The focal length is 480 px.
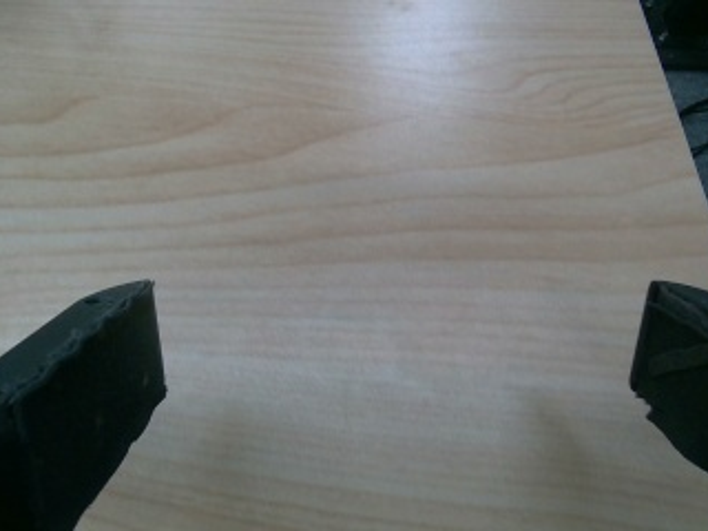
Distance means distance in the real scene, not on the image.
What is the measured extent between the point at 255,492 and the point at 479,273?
0.077 m

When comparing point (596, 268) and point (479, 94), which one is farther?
point (479, 94)

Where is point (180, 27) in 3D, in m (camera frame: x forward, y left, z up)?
(0.183, 0.066, 0.091)

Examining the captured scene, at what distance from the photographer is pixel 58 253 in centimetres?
13.4

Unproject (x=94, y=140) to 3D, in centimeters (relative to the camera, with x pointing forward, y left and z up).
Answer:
(15.4, 8.4, 4.0)

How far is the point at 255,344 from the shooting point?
120mm

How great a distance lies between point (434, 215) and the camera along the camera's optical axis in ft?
0.456

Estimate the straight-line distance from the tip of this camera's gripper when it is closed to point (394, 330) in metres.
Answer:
0.014

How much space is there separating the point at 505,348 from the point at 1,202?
150mm

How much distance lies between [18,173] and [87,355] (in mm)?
114

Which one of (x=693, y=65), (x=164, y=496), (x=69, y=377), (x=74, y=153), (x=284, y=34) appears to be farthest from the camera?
(x=693, y=65)

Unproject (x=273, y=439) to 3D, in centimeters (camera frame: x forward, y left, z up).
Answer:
(10.9, 1.8, -3.9)

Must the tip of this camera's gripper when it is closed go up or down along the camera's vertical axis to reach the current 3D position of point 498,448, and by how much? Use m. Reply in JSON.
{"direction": "down", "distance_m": 0.035}

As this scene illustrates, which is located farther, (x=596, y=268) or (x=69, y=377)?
(x=596, y=268)

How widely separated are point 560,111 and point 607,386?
0.302ft

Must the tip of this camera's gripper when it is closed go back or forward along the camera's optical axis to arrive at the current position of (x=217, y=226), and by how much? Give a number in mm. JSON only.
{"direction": "forward", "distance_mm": 25}

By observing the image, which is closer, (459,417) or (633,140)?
(459,417)

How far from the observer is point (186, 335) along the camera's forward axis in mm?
122

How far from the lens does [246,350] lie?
0.120 m

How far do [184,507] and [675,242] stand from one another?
0.143 metres

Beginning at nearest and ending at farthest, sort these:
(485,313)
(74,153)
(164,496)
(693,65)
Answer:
(164,496) < (485,313) < (74,153) < (693,65)

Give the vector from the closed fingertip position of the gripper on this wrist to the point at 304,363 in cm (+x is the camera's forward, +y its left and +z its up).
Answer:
(0.5, 2.1, -1.8)

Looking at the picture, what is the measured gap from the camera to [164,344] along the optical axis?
12.0 cm

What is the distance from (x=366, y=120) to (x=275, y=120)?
0.030 metres

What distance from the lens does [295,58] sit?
0.567 ft

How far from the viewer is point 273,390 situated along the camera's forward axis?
0.115 m

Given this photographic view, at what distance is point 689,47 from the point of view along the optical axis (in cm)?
116.2
